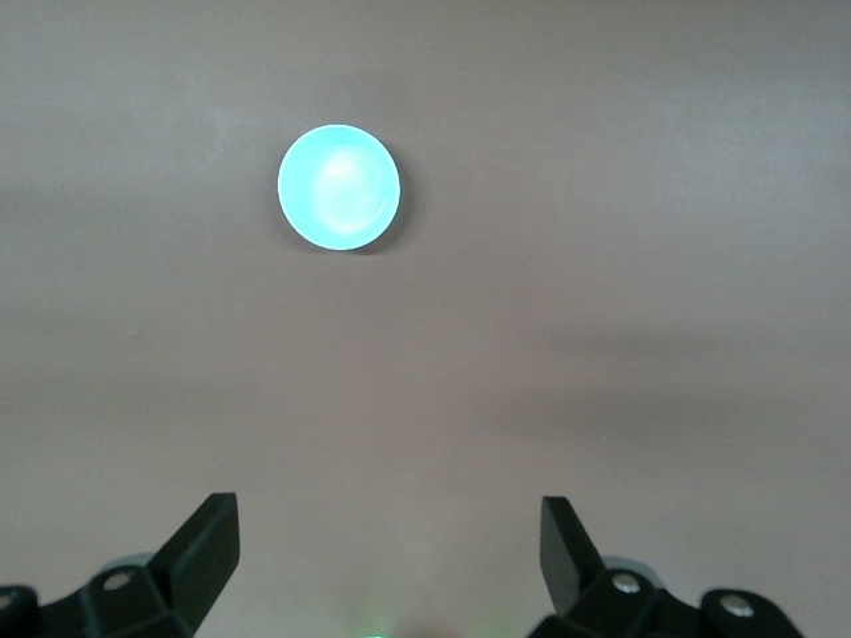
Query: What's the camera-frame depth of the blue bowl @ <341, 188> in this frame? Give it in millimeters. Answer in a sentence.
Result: In camera coordinates, the blue bowl @ <341, 188> has a depth of 543 millimeters.
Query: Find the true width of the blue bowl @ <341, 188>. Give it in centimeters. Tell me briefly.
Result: For the blue bowl @ <341, 188>, the width is 12.3 centimeters.
